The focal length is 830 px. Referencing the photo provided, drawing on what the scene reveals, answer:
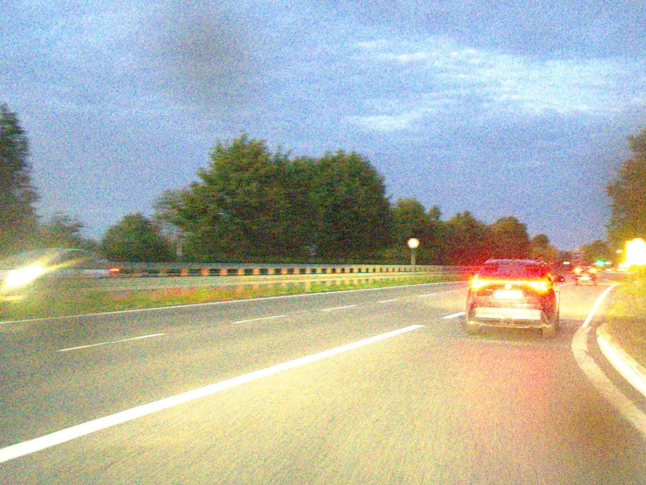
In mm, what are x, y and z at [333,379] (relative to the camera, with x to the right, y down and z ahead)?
(138, 1614, 10195)

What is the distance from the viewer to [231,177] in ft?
227

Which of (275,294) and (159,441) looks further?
(275,294)

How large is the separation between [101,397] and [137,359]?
10.0ft

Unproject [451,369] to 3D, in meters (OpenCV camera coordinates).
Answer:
(1.78, 1.68, 11.40)

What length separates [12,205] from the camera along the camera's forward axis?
51982 mm

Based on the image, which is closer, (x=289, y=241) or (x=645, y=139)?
(x=645, y=139)

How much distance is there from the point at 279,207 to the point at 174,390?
6143cm

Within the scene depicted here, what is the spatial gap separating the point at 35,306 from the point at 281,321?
230 inches

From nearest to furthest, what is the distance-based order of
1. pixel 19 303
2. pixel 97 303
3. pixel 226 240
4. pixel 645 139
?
pixel 19 303 → pixel 97 303 → pixel 645 139 → pixel 226 240

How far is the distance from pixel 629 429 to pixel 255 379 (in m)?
4.48

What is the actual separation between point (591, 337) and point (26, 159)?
154 feet

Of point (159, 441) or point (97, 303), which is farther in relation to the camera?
point (97, 303)

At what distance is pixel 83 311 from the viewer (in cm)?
1977

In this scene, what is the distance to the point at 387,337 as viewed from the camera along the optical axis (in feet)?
51.3

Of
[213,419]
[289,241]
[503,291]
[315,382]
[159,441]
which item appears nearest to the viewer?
[159,441]

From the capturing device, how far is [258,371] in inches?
425

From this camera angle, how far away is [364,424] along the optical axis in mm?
7548

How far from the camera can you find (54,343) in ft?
43.6

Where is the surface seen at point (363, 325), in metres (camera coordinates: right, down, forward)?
(0.89, 1.74, 18.20)

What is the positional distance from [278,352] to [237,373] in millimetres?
2272

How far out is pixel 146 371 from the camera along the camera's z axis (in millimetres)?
10534

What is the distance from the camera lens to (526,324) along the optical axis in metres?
16.3
